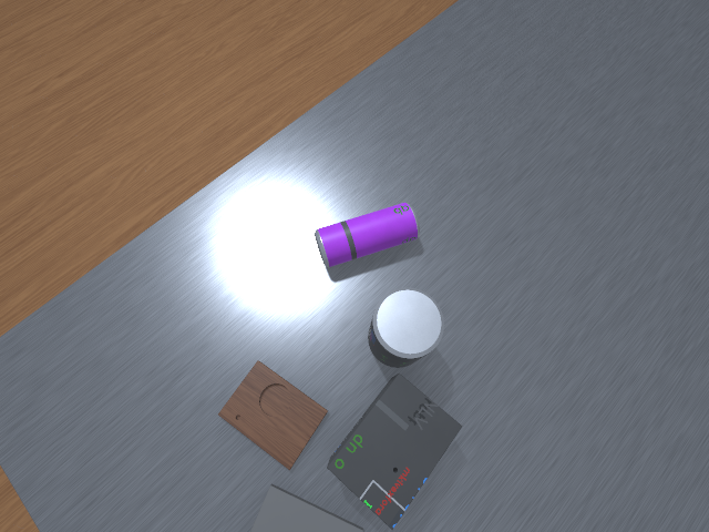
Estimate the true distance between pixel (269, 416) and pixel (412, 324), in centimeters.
About 20.7 cm
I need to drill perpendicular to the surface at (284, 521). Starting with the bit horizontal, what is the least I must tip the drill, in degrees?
About 90 deg
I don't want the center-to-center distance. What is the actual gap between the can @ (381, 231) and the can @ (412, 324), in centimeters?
About 7.6 cm
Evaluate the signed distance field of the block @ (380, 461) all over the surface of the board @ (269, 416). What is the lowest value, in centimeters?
About 3.1 cm
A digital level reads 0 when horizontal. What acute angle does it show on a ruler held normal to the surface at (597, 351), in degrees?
About 90 deg
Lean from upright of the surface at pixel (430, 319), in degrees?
About 90 deg
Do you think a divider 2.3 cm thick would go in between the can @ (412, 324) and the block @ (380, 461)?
No
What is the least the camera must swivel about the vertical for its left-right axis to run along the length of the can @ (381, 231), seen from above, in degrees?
About 19 deg
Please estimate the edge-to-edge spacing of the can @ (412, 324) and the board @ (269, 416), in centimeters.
About 8.6 cm
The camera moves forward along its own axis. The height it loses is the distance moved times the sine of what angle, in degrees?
About 70 deg
